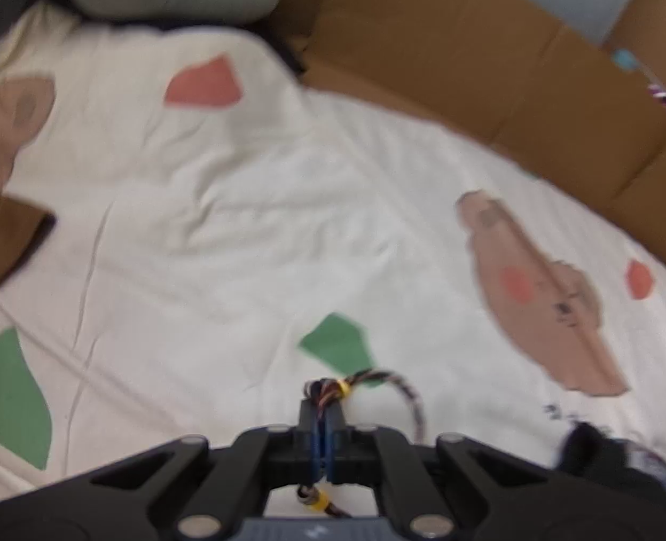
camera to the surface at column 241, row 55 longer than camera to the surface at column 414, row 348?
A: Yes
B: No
A

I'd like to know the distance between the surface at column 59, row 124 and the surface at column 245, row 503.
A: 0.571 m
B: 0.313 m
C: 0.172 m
B

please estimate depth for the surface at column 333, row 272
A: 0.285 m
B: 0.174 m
A

